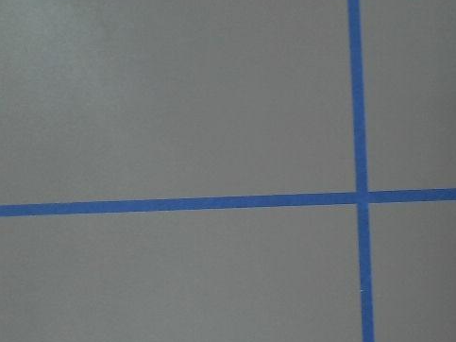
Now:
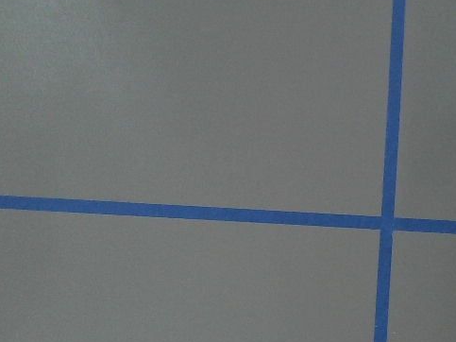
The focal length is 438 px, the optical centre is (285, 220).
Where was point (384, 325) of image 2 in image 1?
[368, 289]
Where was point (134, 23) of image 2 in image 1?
[119, 41]
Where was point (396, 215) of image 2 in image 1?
[369, 190]
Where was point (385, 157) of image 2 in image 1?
[355, 137]
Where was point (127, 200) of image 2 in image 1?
[130, 200]
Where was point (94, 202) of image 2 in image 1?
[102, 204]
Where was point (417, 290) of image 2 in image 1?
[395, 255]
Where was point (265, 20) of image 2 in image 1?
[235, 25]
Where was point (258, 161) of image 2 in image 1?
[241, 153]
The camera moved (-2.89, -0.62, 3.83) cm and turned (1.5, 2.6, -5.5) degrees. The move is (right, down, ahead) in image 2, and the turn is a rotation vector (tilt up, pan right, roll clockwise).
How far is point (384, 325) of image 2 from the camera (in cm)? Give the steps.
Match in image 1: (368, 289)
Lens distortion: small
Corrected for the turn = (368, 289) rotated by (-1.5, -2.6, 5.5) degrees = (340, 307)
Shift in x = 340 − 384 = -44 px
Pixels from centre = 340 − 285 = 55 px
Depth = (focal length × move right − pixels from centre × move ahead) / shift = (438 × (-2.89) − 55 × 3.83) / (-44) = (-1265.82 − 210.65) / (-44) = -1476.47 / (-44) = 33.6 cm
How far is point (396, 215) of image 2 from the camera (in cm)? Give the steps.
Match in image 1: (369, 190)
Lens distortion: small
Corrected for the turn = (369, 190) rotated by (-1.5, -2.6, 5.5) degrees = (350, 209)
Shift in x = 350 − 396 = -46 px
Pixels from centre = 350 − 285 = 65 px
Depth = (focal length × move right − pixels from centre × move ahead) / shift = (438 × (-2.89) − 65 × 3.83) / (-46) = (-1265.82 − 248.95) / (-46) = -1514.77 / (-46) = 32.9 cm
